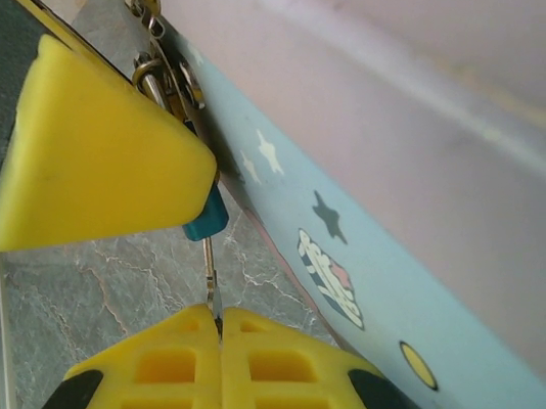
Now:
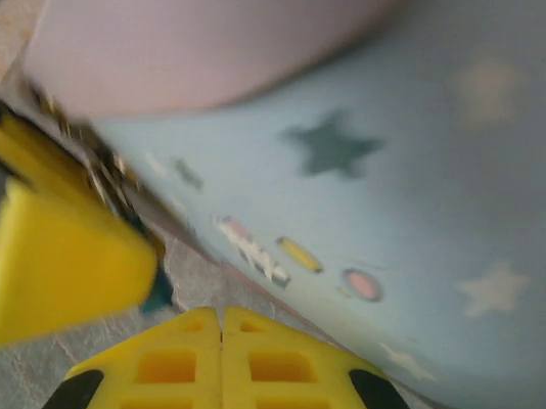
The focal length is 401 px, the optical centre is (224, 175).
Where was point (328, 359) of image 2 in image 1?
on the gripper
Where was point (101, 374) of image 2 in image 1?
on the gripper
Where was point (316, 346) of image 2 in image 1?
on the gripper
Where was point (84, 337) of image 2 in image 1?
[135, 305]
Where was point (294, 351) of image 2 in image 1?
on the gripper
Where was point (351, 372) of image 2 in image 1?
on the gripper
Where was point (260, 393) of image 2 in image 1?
on the gripper
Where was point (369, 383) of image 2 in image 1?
on the gripper
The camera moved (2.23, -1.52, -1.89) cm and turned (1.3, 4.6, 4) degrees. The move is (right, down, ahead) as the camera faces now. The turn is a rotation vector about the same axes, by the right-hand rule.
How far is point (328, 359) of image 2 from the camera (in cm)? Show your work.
In image 1: it moves with the camera, so can't triangulate
Estimated depth ≈ 6.8 cm
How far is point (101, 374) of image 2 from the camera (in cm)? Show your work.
In image 1: it moves with the camera, so can't triangulate
Estimated depth ≈ 6.3 cm
